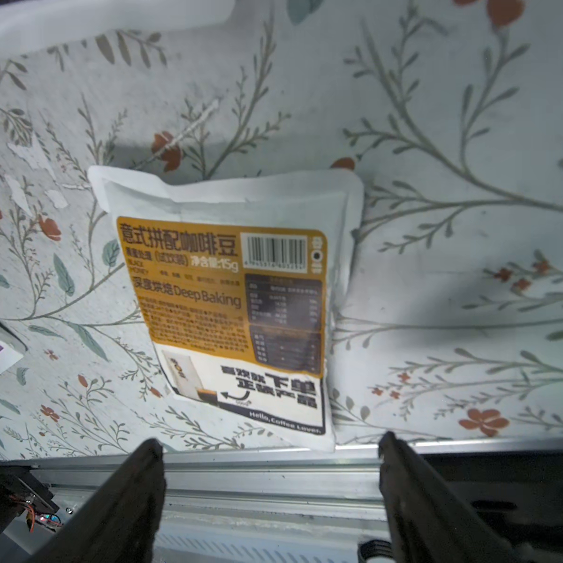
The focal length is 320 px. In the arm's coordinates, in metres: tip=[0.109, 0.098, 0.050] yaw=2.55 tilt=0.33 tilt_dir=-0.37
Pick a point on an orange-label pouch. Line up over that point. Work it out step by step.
Orange-label pouch: at (230, 312)
Going straight down, the gripper lands at: (310, 359)
Error right in the picture ≈ -0.034 m
Error up in the picture ≈ 0.015 m
Picture right, in the arm's axes = (cos(yaw), sin(yaw)) = (cos(2.55), sin(2.55)) = (-0.830, 0.558)
Picture up, in the arm's axes = (-sin(yaw), cos(yaw)) = (-0.558, -0.830)
Move = error right × picture right + error up × picture up = -0.034 × (-0.830, 0.558) + 0.015 × (-0.558, -0.830) = (0.020, -0.031) m
Goal = tip + move = (0.109, 0.098) + (0.020, -0.031) = (0.129, 0.067) m
Distance to move = √(0.020² + (-0.031)²) = 0.037 m
Already lined up (within 0.02 m)? 0.037 ≥ 0.02, so no
